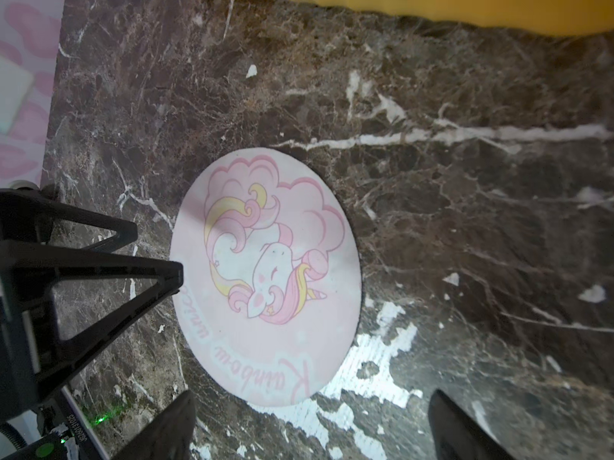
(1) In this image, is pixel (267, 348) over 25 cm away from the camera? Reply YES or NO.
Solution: NO.
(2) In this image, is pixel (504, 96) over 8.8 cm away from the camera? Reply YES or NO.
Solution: YES.
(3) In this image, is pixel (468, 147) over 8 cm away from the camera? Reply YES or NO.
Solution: YES.
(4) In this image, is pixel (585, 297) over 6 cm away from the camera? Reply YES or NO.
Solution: YES.
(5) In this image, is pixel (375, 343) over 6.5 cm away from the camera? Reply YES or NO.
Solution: YES.
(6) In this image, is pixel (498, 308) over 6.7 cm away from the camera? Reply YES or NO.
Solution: YES.
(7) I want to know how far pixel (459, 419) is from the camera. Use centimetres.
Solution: 7.3
